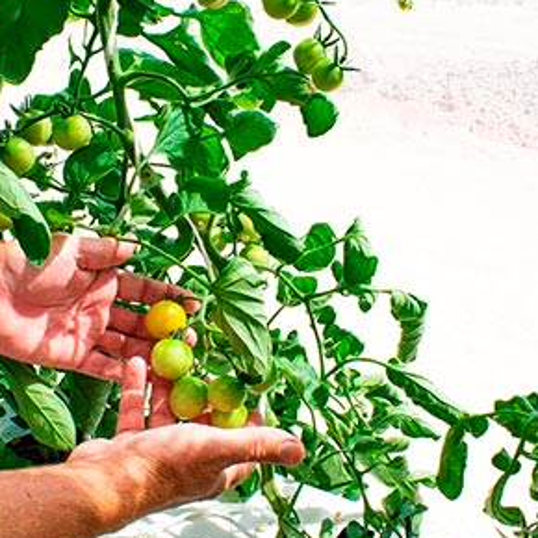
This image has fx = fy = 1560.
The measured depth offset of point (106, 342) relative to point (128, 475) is 7 inches.
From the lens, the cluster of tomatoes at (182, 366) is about 42 inches away.
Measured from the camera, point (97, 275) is 46 inches away.
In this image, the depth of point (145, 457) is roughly 40 inches.
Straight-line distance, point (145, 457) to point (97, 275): 7 inches.
